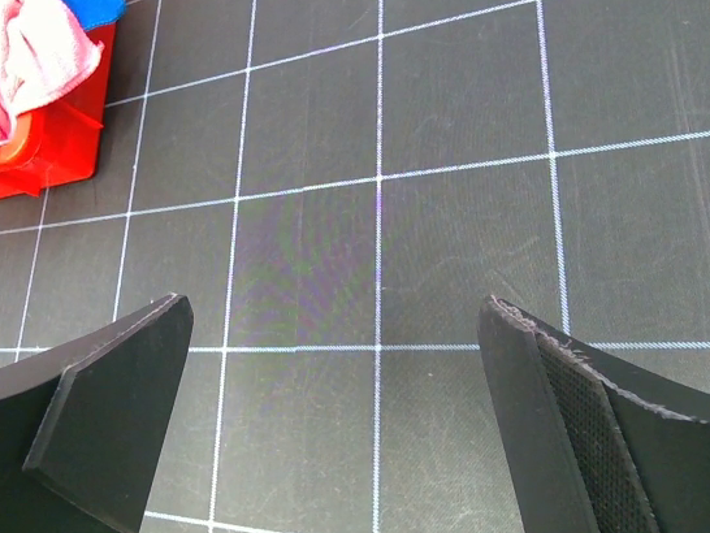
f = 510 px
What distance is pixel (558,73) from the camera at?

301 mm

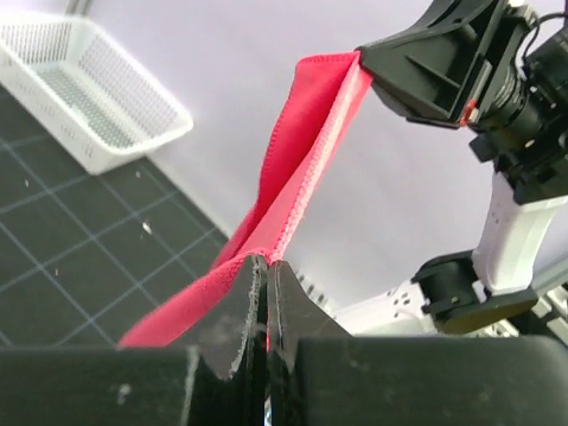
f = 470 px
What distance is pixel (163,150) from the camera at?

996 mm

